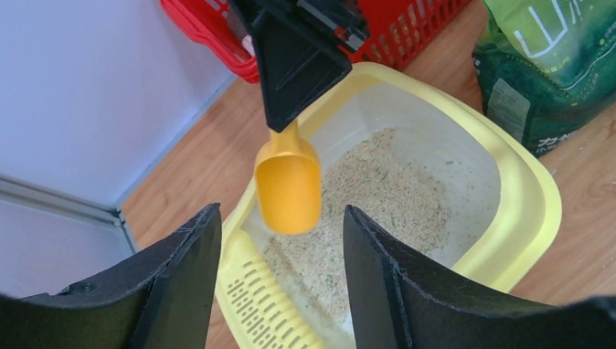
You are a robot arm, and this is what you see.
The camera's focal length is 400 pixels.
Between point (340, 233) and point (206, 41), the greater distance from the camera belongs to point (340, 233).
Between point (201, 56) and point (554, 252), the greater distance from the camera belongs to point (201, 56).
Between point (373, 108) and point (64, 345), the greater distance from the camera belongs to point (373, 108).
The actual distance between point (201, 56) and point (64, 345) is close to 71 cm.
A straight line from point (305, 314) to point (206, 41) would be 36 cm long.
